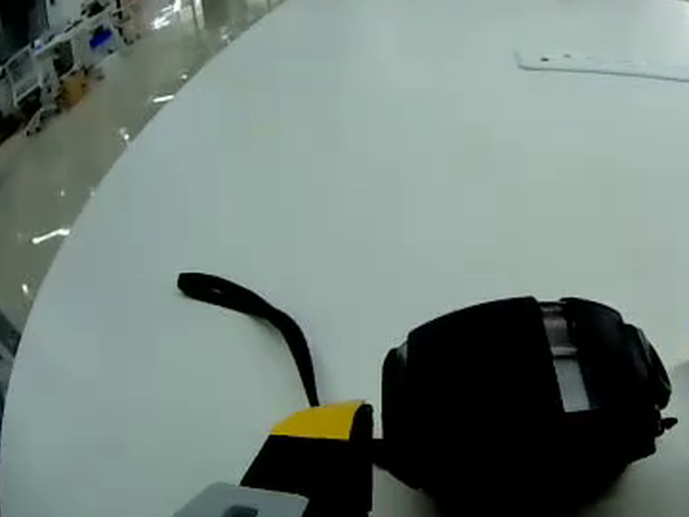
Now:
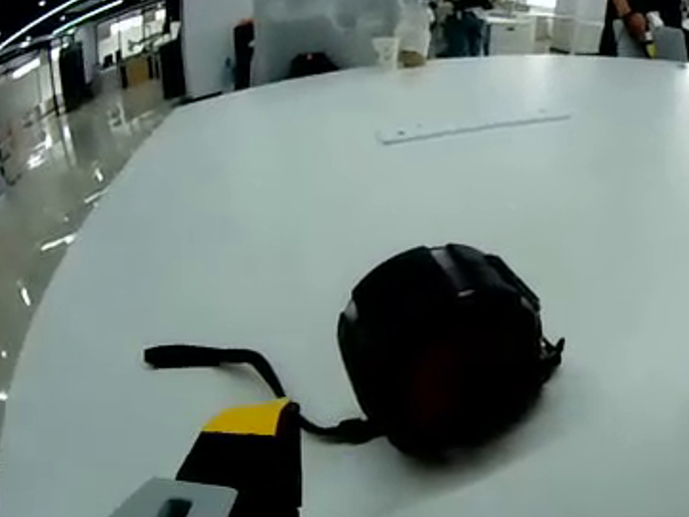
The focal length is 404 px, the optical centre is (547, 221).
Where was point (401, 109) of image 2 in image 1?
[549, 32]
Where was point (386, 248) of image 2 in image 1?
[493, 205]
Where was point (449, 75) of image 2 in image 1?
[606, 5]
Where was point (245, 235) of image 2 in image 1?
[333, 147]
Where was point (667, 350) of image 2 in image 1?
out of view
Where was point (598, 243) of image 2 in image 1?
out of view
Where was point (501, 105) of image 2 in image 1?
[660, 53]
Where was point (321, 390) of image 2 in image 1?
[365, 377]
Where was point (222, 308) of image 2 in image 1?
[281, 234]
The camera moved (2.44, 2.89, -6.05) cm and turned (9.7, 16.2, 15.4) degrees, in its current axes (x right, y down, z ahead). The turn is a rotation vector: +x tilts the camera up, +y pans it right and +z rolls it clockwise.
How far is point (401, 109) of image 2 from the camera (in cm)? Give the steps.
Same point in image 1: (549, 32)
Lens distortion: too large to triangulate
Depth ≈ 61.5 cm
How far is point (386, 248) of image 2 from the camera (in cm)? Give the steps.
Same point in image 1: (493, 205)
Lens distortion: too large to triangulate
Depth ≈ 29.6 cm
